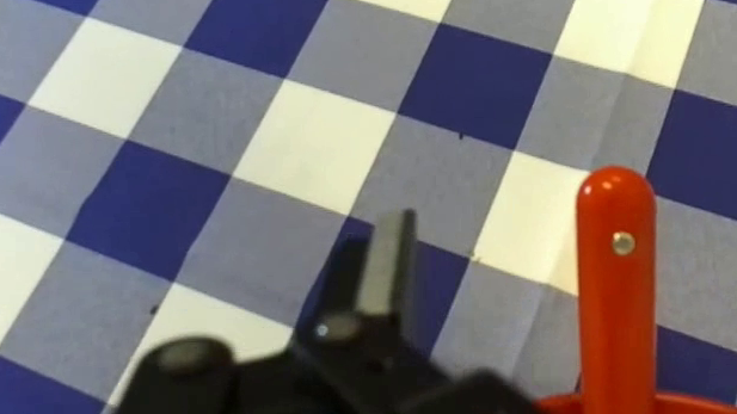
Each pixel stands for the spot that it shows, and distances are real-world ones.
Question: Straight-line distance, point [219, 294] to point [497, 4]? Tell me briefly.
Answer: Approximately 14.1 cm.

Question: what depth is point [669, 138] at
Tell me briefly.
Answer: 28.1 cm or so.

Question: Point to a red handle, then give the depth in centimeters.
Answer: [618, 301], 18.5 cm

